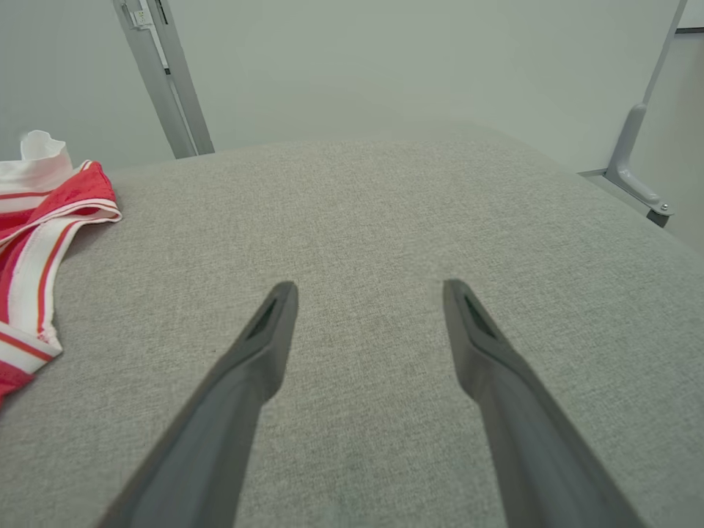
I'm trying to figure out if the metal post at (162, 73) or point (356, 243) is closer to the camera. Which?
Point (356, 243).
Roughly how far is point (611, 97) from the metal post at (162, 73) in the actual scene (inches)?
37.2 inches.
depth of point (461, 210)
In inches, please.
11.2 inches.
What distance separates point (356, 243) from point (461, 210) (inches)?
3.7 inches.
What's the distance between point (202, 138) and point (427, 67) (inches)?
17.8 inches.
